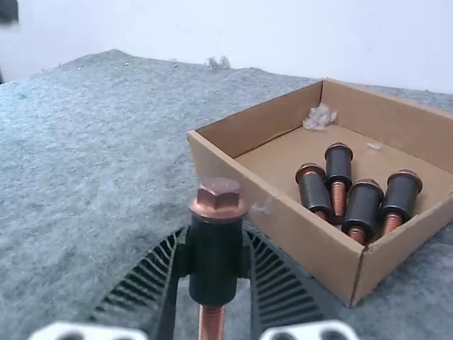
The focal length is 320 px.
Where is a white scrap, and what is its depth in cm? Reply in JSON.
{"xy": [318, 115], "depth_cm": 30.4}
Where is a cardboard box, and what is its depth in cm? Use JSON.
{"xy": [283, 219], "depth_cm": 17.3}
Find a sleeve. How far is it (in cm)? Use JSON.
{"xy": [211, 269], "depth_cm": 11.2}
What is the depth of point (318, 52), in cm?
42.2
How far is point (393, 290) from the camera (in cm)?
16.3
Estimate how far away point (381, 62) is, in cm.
38.5
